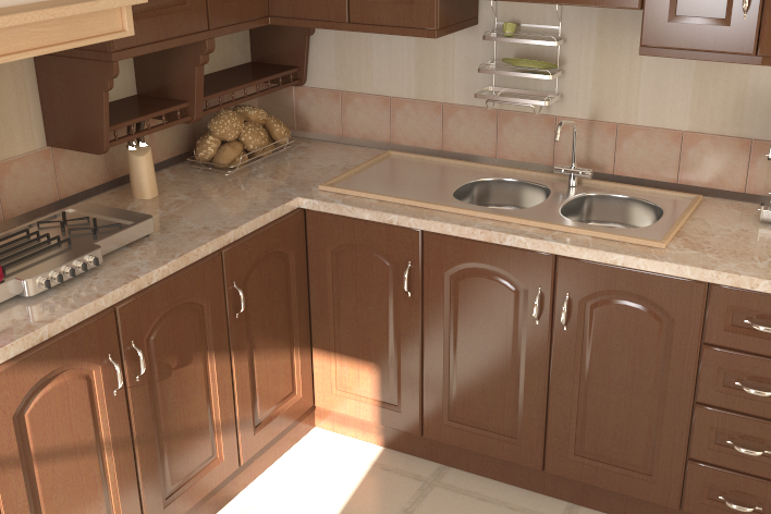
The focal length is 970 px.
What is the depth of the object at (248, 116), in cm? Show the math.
Edges: (233, 108), (268, 118)
True size ~ 12.5 cm
Size in pixels = sqrt((268 - 233)**2 + (118 - 108)**2) = 36 px
Distance = focal length * true size / size in pixels = 970 * 12.5 / 36 = 336.8 cm
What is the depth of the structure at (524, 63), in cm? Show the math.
Edges: (559, 5), (476, 98)
True size ~ 39.0 cm
Size in pixels = sqrt((559 - 476)**2 + (98 - 5)**2) = 125 px
Distance = focal length * true size / size in pixels = 970 * 39.0 / 125 = 302.6 cm
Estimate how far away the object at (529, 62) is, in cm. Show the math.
Edges: (502, 60), (557, 66)
True size ~ 17.2 cm
Size in pixels = sqrt((557 - 502)**2 + (66 - 60)**2) = 55 px
Distance = focal length * true size / size in pixels = 970 * 17.2 / 55 = 303.3 cm
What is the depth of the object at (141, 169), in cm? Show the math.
Edges: (136, 140), (146, 199)
True size ~ 18.5 cm
Size in pixels = sqrt((146 - 136)**2 + (199 - 140)**2) = 60 px
Distance = focal length * true size / size in pixels = 970 * 18.5 / 60 = 299.1 cm
